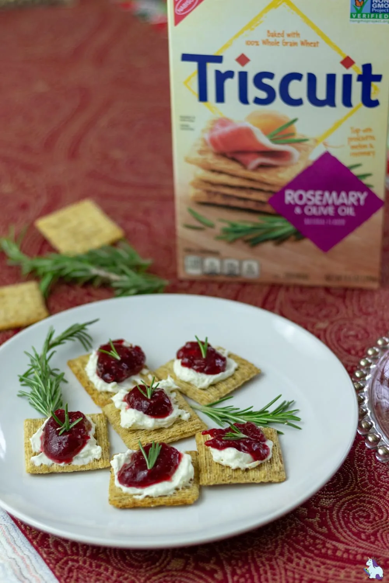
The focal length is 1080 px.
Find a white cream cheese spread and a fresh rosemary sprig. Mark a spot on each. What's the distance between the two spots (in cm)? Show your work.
White cream cheese spread: pixel (160, 486), depth ≈ 54.7 cm
Fresh rosemary sprig: pixel (251, 414), depth ≈ 59.2 cm
Difference across the image ≈ 5.7 cm
Depth difference = 59.2 − 54.7 = 4.5 cm
Distance = √(difference across the image² + depth difference²) = √(5.7² + 4.5²) = 7.3 cm
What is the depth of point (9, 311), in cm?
68.5
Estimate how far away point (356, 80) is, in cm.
63.5
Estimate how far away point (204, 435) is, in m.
0.578
